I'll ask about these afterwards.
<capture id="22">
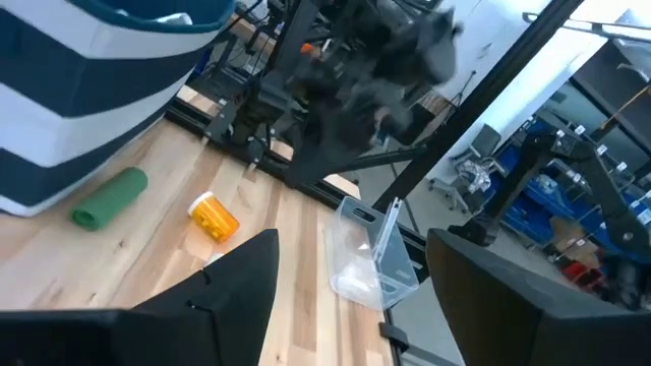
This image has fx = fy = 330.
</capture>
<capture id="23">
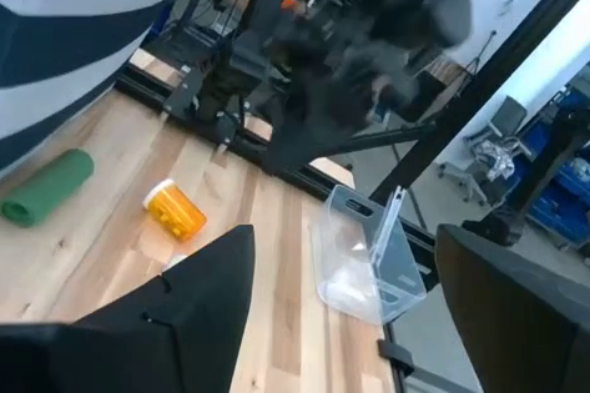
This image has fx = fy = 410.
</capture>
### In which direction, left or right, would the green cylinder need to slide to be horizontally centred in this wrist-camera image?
right

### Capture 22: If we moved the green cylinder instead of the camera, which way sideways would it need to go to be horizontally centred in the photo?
right

